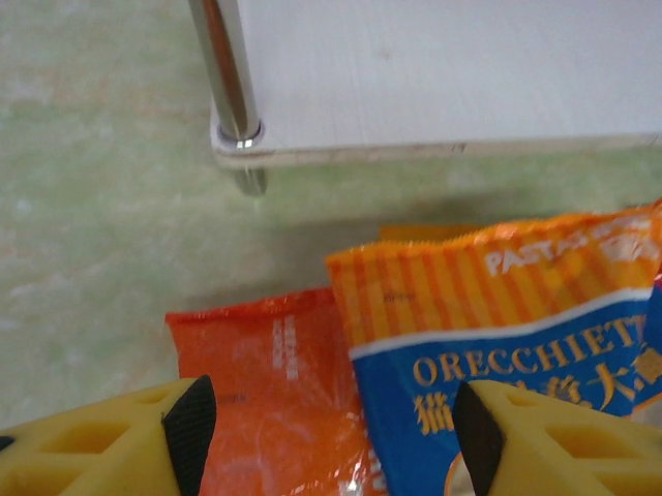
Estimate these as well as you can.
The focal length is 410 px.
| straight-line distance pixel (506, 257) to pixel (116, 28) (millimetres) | 420 |
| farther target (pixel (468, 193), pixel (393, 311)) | pixel (468, 193) |
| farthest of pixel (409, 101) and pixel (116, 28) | pixel (116, 28) |
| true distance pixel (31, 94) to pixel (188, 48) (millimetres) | 144 |
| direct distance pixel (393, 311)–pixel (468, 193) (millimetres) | 175 |
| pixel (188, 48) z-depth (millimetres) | 393 |
